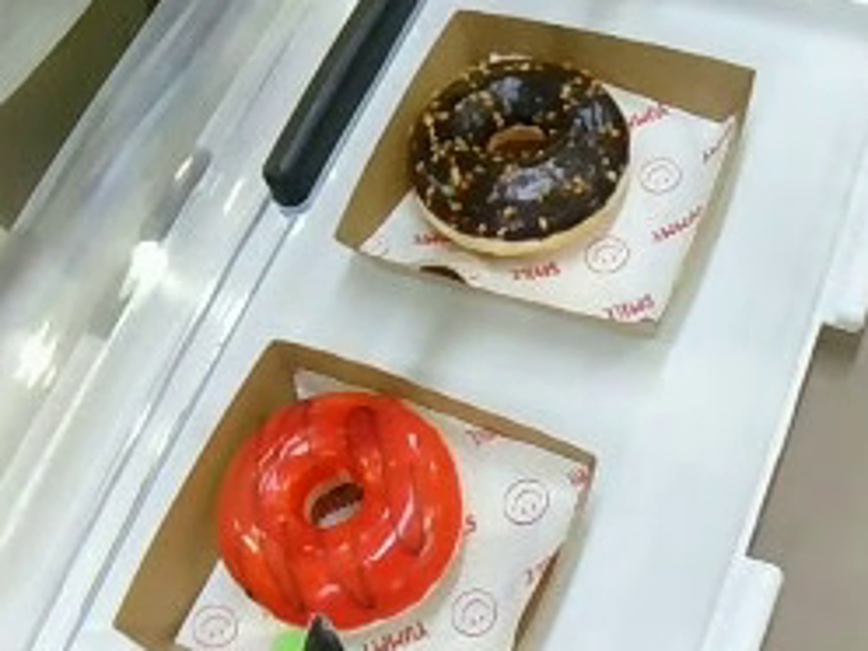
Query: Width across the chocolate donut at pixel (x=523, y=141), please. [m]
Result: about 0.090 meters
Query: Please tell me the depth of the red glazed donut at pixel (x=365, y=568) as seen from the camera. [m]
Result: about 0.430 meters
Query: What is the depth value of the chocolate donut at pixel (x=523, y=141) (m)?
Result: about 0.526 meters
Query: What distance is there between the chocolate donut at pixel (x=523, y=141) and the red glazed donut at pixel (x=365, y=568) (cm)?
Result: about 19.1 centimeters
